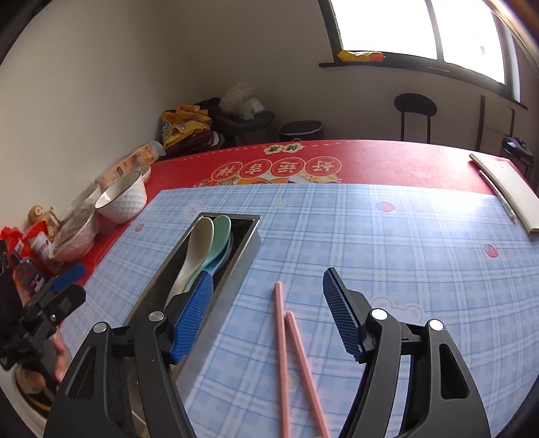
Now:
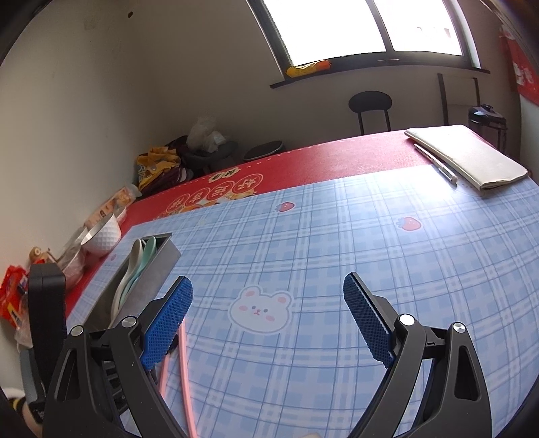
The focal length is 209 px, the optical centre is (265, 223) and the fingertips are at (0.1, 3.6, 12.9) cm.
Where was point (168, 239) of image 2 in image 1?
[255, 224]
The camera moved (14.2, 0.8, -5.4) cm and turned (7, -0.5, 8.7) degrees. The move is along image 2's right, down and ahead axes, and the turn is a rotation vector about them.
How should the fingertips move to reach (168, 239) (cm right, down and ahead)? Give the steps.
Same point in image 1: (255, 224)
Lens distortion: too large to triangulate
Depth ≈ 29.4 cm
Right of the camera ≈ -14.9 cm
Down from the camera ≈ 2.3 cm
Offset = (right, down, depth) − fingertips = (-14.9, 2.3, 29.4) − (0.1, 3.6, 12.9) = (-15.0, -1.3, 16.5) cm
If I closed now, would that point be between the fingertips? no
